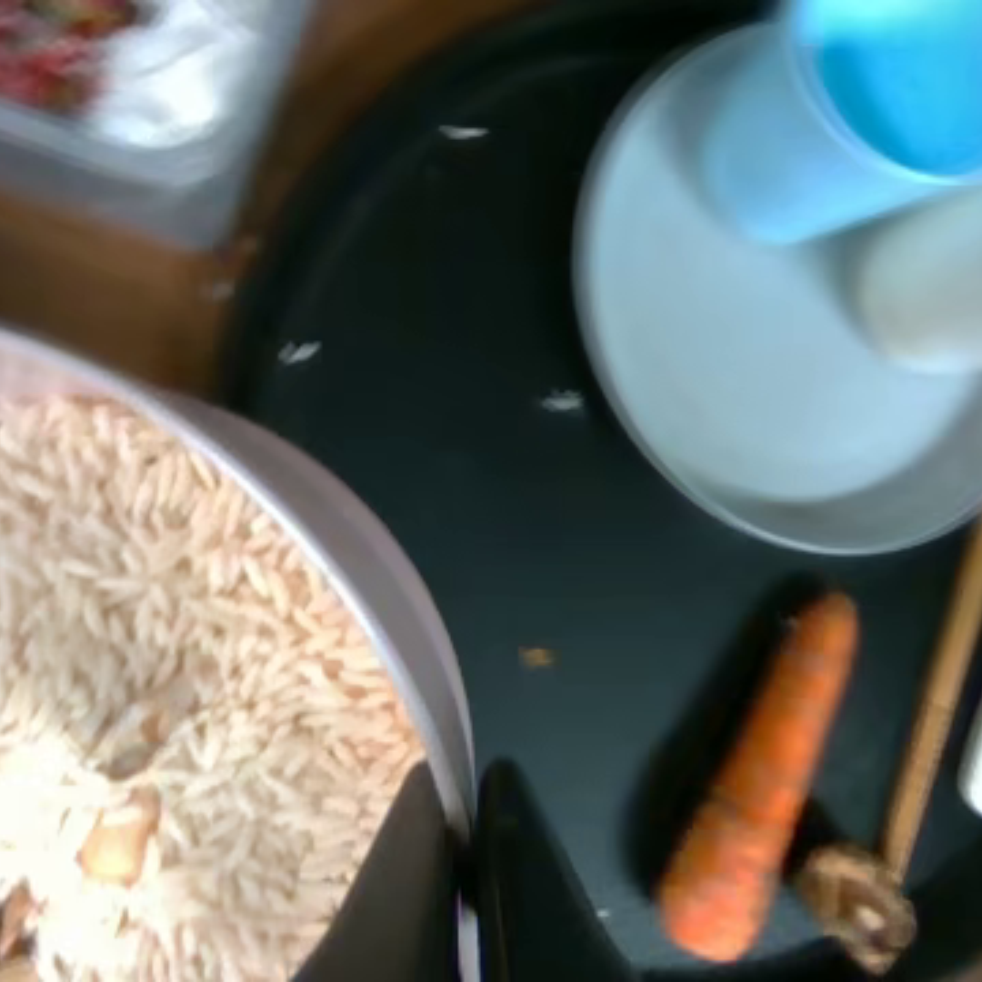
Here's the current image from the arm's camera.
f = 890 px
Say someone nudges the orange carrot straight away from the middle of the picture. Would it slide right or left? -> right
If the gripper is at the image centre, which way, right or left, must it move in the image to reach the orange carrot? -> right
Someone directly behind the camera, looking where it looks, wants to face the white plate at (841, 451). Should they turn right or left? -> right
